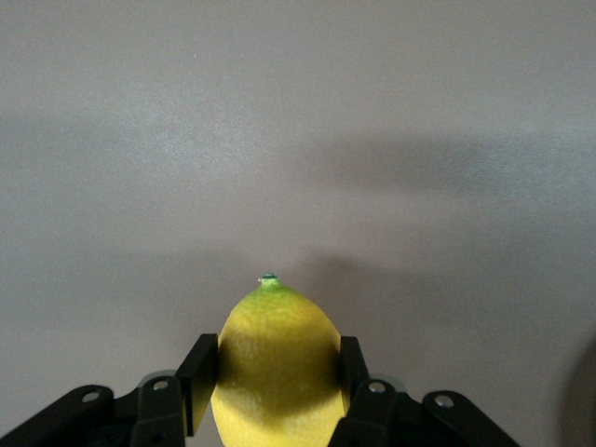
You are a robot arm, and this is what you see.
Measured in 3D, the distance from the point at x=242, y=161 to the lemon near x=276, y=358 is 5.2 in.
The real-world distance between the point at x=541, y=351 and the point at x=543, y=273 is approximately 2.2 in.
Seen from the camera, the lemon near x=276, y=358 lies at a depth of 5.5 in.
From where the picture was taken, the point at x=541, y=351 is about 9.6 in away.
